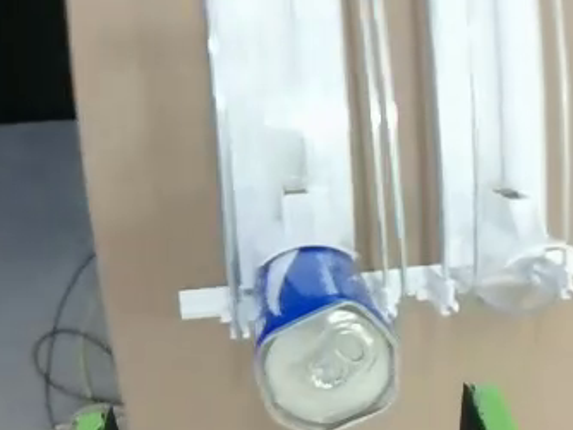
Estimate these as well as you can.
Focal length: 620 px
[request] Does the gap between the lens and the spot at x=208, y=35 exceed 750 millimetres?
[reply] No.
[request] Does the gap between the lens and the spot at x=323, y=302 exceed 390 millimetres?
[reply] No.
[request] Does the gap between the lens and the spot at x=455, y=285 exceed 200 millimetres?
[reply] Yes.
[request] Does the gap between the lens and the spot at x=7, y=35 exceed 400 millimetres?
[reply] Yes.
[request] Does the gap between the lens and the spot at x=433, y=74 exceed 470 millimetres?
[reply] No.
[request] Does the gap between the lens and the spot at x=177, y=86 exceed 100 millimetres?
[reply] Yes.
